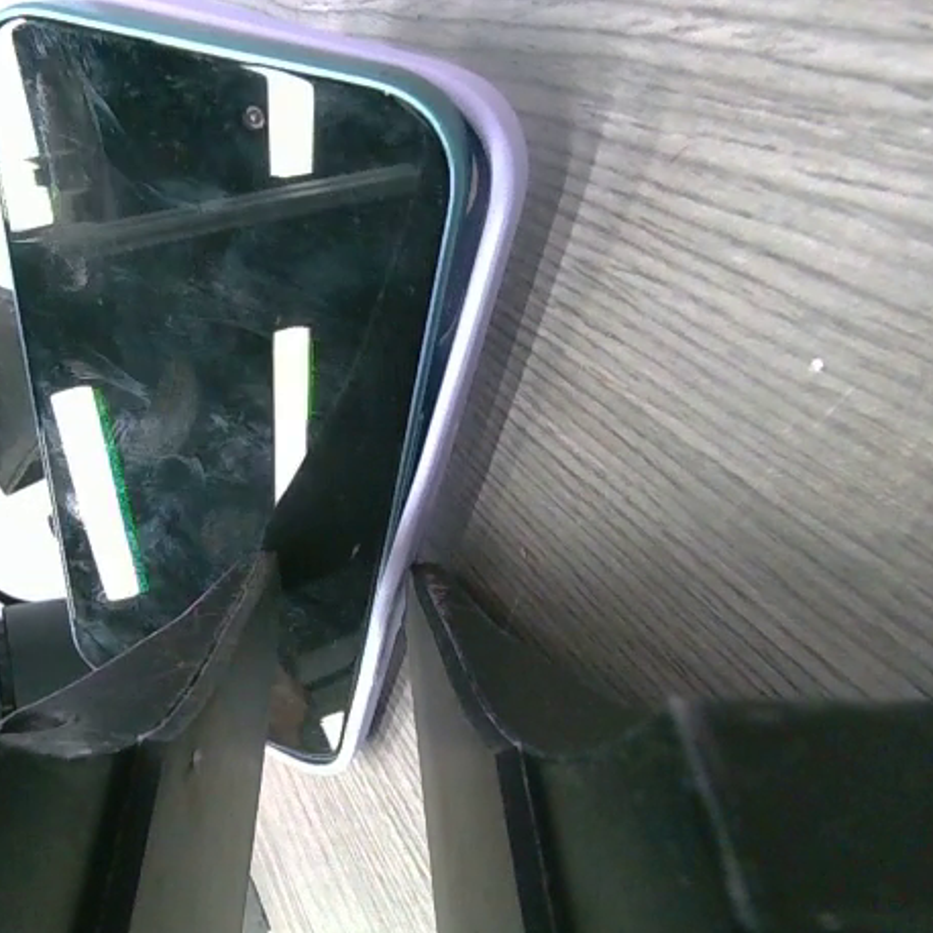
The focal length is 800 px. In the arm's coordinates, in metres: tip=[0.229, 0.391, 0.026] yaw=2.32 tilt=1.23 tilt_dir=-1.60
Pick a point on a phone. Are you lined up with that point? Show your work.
Phone: pixel (259, 210)
Going straight down, the gripper lands at: (358, 577)
Error right in the image ≈ 0.006 m (as if seen from straight overhead; perspective puts the point's pixel left of the landing spot)
Error up in the image ≈ 0.064 m
Image right, in the arm's axes = (cos(yaw), sin(yaw)) = (cos(2.32), sin(2.32)) = (-0.681, 0.732)
Image up, in the arm's axes = (-sin(yaw), cos(yaw)) = (-0.732, -0.681)
Move = error right × image right + error up × image up = 0.006 × (-0.681, 0.732) + 0.064 × (-0.732, -0.681) = (-0.051, -0.039) m
Target = tip + move = (0.229, 0.391) + (-0.051, -0.039) = (0.178, 0.352) m
Length of the move = √((-0.051)² + (-0.039)²) = 0.064 m
Lined up (within 0.02 m)? 0.064 ≥ 0.02, so no
